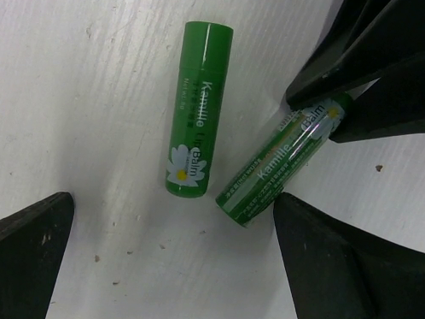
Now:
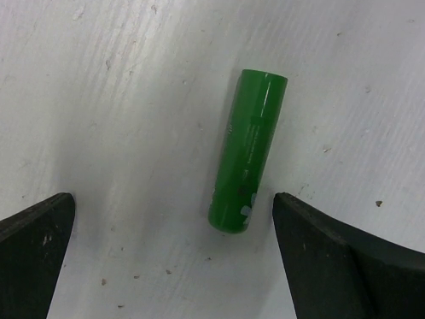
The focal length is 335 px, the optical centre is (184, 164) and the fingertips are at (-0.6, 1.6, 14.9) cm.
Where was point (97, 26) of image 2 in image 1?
out of view
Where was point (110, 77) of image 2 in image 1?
[91, 46]
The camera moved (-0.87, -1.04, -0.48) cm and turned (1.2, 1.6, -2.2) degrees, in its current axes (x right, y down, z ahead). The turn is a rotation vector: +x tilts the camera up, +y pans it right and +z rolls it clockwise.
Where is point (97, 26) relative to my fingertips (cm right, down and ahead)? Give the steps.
Same point in image 1: out of view, so can't triangulate
Estimated depth ≈ 13.6 cm
Right of the camera = (x - centre x) * depth / focal length = (97 - 184) * 13.6 / 335 = -3.5 cm
Down from the camera = (y - centre y) * depth / focal length = (26 - 164) * 13.6 / 335 = -5.6 cm
From the fingertips = (right, down, depth) - fingertips = (-3.5, -5.6, 13.6) - (-0.6, 1.6, 14.9) = (-2.9, -7.2, -1.3) cm
Would the fingertips close on that exact spot? no
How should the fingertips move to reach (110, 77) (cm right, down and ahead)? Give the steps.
Same point in image 1: (91, 46)
Lens distortion: small
Without the rotation = (91, 46) rotated by (-1.2, -1.6, 2.2) degrees = (86, 49)
Disparity in y = 49 - 77 = -28 px
Pixels from centre = 49 - 164 = -115 px
Depth = (focal length * move down - pixels from centre * move ahead) / disparity = (335 * (-1.04) - (-115) * (-0.48)) / (-28) = (-348.4 - 55.2) / (-28) = -403.6 / (-28) = 14.4 cm
Right of the camera = (x - centre x) * depth / focal length = (110 - 184) * 14.4 / 335 = -3.2 cm
Down from the camera = (y - centre y) * depth / focal length = (77 - 164) * 14.4 / 335 = -3.7 cm
From the fingertips = (right, down, depth) - fingertips = (-3.2, -3.7, 14.4) - (-0.6, 1.6, 14.9) = (-2.6, -5.3, -0.5) cm
Would the fingertips close on that exact spot? no
